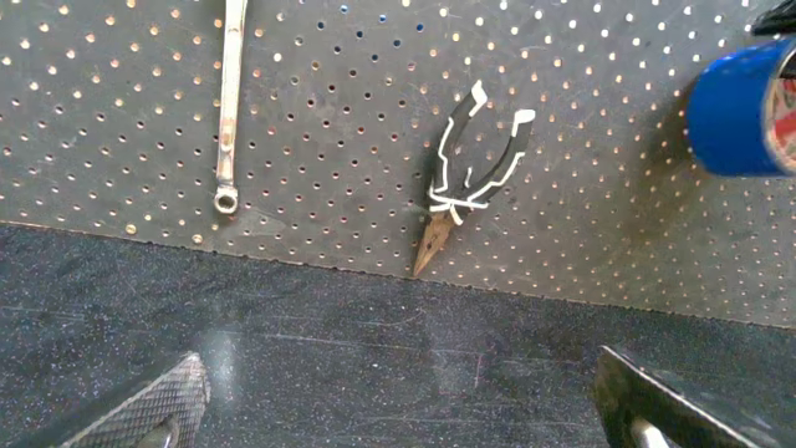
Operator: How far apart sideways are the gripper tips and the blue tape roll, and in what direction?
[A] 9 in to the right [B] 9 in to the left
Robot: A
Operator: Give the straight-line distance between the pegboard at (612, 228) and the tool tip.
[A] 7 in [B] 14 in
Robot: B
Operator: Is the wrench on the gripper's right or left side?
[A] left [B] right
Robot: A
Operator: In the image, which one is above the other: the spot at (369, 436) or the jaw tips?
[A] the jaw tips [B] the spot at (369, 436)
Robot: A
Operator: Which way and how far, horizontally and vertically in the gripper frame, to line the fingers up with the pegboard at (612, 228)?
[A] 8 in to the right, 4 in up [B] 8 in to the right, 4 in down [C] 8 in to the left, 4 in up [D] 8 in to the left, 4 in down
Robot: B
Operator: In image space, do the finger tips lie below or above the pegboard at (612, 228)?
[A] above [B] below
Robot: B
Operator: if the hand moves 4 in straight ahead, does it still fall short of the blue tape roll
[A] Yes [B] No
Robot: A
